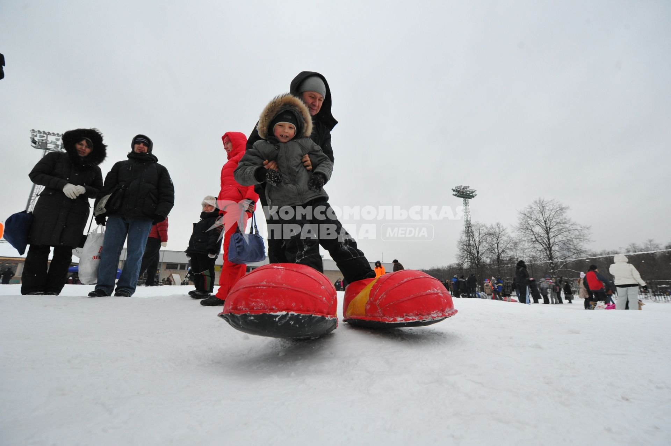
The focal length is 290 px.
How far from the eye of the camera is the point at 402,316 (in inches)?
60.8

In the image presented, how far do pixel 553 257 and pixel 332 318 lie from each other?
30549mm

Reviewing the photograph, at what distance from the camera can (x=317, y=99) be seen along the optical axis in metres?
2.46

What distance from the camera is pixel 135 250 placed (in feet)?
11.3

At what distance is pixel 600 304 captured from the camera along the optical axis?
967 centimetres

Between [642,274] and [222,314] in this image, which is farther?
[642,274]

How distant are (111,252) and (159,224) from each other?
10.6ft

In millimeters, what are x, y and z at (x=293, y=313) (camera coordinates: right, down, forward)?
(-171, 372, 1201)

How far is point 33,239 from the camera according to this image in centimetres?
298

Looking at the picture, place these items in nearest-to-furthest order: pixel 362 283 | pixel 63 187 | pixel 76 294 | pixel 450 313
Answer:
pixel 450 313 < pixel 362 283 < pixel 63 187 < pixel 76 294

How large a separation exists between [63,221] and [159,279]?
29547 mm

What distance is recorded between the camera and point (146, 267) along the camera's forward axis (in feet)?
21.6

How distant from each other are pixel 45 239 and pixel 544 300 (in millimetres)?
19004

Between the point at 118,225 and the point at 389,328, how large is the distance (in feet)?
11.0

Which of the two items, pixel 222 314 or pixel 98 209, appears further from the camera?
pixel 98 209

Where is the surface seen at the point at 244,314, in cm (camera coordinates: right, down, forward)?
(-36, 37, 118)

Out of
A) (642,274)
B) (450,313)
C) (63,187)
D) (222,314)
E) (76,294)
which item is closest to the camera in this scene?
(222,314)

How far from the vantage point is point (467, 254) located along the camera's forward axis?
33000mm

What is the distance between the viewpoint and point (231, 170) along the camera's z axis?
3.46m

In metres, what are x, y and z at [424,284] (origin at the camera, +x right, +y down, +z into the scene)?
(0.50, 0.35, 1.64)

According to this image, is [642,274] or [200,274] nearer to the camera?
[200,274]

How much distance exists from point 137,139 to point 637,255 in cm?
2075

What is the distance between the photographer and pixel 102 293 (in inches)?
127
